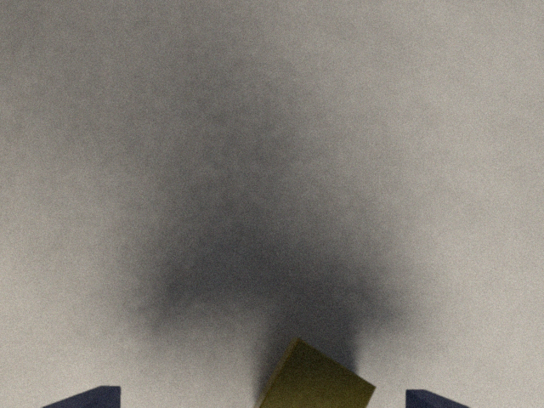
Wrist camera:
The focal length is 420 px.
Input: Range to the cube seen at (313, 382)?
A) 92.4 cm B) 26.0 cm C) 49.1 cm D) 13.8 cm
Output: D)
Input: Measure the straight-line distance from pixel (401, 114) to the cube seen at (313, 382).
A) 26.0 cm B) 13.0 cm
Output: B)
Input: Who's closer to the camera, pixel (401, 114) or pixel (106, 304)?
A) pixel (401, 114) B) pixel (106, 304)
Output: B)
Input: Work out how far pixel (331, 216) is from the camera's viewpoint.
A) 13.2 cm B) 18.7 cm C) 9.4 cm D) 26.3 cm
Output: B)
